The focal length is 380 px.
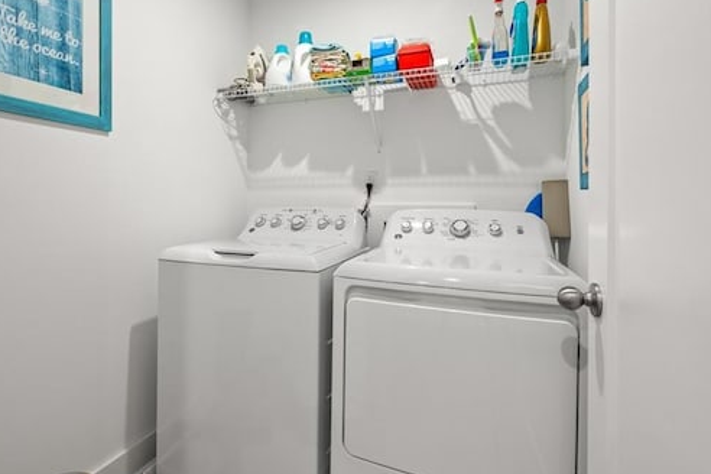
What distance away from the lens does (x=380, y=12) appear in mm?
2021

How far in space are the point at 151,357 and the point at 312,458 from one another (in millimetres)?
887

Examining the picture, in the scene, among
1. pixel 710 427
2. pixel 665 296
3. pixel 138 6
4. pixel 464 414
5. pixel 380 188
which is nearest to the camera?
pixel 710 427

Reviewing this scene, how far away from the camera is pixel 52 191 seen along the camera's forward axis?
1.23 meters

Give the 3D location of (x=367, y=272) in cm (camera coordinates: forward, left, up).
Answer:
(123, -3, -11)

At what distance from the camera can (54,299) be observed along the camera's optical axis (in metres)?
1.26

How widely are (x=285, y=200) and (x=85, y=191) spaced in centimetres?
109

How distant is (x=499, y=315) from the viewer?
1.11m

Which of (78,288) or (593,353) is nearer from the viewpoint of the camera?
(593,353)

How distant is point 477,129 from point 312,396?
1455mm

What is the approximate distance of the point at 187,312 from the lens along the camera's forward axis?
145cm

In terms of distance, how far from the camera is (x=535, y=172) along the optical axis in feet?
6.03

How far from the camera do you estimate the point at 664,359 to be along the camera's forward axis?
0.50 metres

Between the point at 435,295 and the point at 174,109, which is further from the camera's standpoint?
the point at 174,109

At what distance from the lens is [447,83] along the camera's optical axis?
6.24 feet

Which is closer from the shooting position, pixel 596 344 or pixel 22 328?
pixel 596 344

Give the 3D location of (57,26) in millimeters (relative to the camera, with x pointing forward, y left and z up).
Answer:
(1200, 1044, 735)

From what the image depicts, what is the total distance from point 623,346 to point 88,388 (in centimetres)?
170

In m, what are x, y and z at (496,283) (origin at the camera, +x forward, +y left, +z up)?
(1.10, -0.39, -0.13)

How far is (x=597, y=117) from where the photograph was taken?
74cm

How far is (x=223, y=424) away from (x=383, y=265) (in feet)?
2.91

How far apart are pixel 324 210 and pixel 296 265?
2.13 feet

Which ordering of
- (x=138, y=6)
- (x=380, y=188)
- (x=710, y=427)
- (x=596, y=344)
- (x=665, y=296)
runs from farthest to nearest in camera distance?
(x=380, y=188) > (x=138, y=6) > (x=596, y=344) > (x=665, y=296) > (x=710, y=427)
